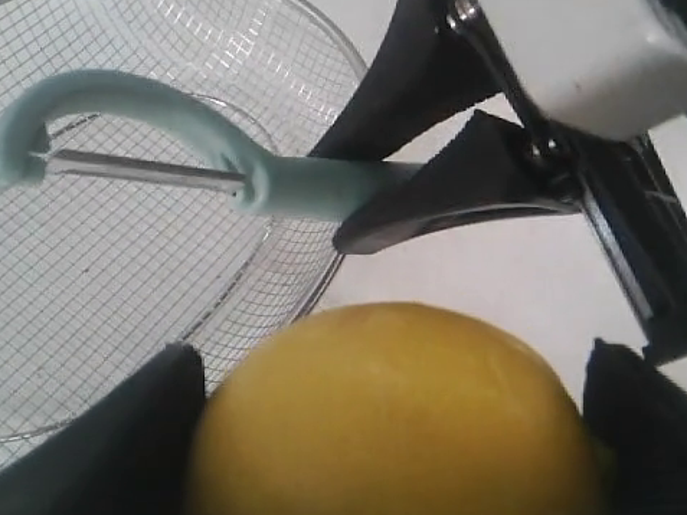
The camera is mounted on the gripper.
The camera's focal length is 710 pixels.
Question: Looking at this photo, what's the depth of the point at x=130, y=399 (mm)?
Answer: Estimated at 99 millimeters.

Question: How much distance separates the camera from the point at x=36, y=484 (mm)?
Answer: Estimated at 81 millimeters.

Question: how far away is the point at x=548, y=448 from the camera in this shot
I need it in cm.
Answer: 9.5 centimeters.

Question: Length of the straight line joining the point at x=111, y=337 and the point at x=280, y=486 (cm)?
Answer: It's about 26.7 centimeters.

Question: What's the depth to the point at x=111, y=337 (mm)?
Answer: Approximately 339 millimeters.

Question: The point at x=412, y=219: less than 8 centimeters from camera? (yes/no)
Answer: no

